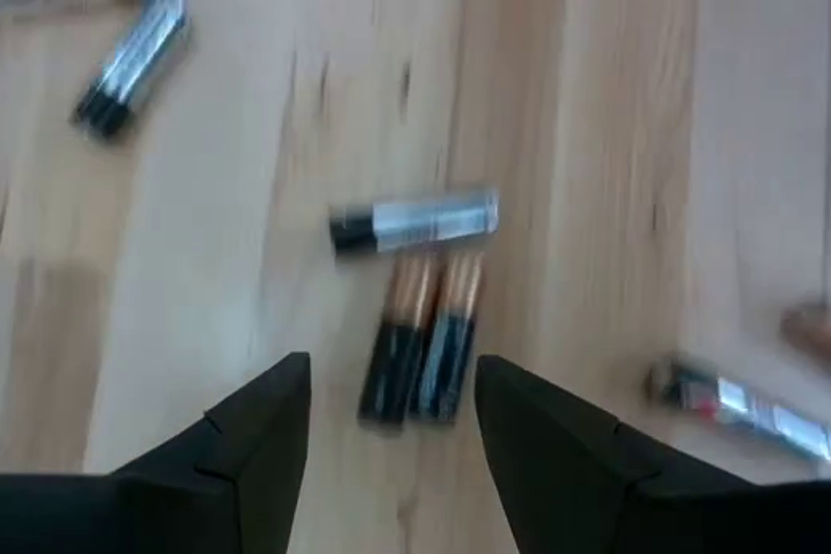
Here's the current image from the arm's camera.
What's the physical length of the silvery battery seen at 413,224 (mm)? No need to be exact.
53
